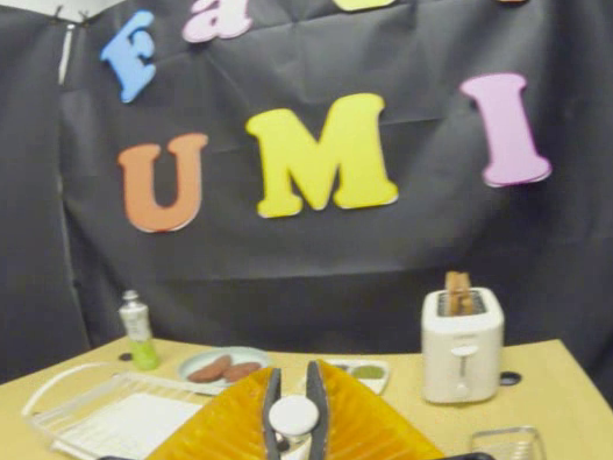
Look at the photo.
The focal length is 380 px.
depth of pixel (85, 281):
1079 mm
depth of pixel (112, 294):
1073 mm
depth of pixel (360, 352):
880 mm
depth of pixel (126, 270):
1051 mm
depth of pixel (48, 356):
929 mm
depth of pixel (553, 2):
643 mm
